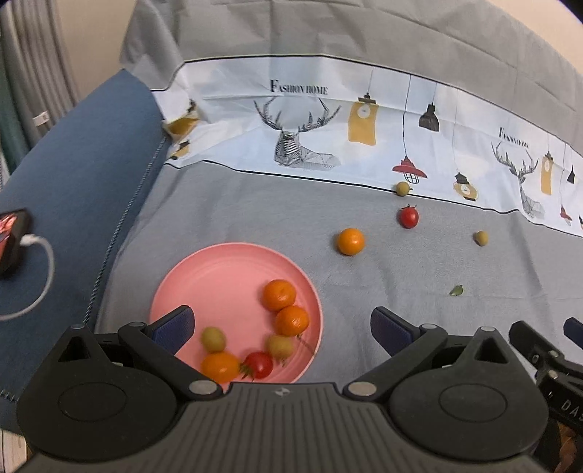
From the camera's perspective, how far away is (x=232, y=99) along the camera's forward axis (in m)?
0.52

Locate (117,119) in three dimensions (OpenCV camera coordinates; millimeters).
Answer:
(-269, -199, 341)

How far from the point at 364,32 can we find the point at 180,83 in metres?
0.38

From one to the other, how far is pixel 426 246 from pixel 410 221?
0.05 meters

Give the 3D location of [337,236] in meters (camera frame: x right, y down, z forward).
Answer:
(0.079, -0.011, 0.404)

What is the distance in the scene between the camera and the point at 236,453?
0.129ft

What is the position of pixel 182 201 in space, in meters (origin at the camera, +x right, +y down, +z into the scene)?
(-0.164, -0.067, 0.408)

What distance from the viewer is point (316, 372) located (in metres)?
0.28

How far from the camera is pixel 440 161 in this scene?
20.61 inches

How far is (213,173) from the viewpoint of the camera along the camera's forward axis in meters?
0.46

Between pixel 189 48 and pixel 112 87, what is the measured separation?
0.17 m

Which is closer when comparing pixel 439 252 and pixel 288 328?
pixel 288 328

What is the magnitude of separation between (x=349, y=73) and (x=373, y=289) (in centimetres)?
42.8

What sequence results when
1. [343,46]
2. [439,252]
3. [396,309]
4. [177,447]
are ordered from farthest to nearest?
[343,46], [439,252], [396,309], [177,447]

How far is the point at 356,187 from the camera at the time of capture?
0.47 meters

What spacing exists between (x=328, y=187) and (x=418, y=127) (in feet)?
0.99

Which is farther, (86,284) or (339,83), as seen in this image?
(339,83)

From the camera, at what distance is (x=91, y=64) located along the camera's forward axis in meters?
0.57

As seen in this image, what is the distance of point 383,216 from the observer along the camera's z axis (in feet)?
1.42

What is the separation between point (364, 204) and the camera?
0.45m

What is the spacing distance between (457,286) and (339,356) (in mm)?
225

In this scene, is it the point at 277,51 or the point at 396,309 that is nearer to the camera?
the point at 396,309

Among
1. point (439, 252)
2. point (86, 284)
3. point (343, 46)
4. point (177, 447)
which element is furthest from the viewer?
point (343, 46)
